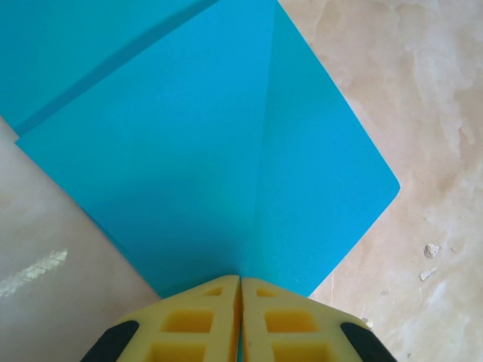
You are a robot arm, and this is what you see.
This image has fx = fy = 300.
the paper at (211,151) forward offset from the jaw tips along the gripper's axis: 20mm
